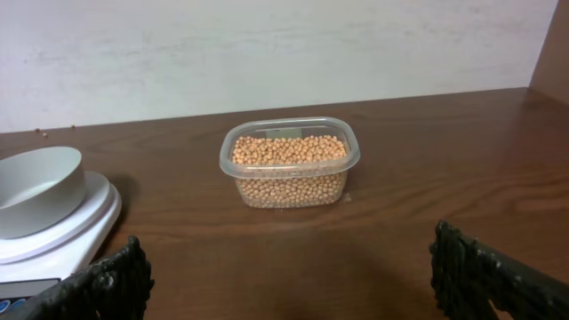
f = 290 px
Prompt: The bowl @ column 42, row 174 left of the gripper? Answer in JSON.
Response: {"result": true}

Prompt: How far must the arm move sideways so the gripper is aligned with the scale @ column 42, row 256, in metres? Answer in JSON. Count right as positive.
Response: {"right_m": -0.240}

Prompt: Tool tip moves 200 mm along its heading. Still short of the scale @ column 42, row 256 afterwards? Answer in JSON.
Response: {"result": false}

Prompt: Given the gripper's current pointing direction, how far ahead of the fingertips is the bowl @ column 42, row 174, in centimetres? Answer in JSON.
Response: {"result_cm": 23.9}

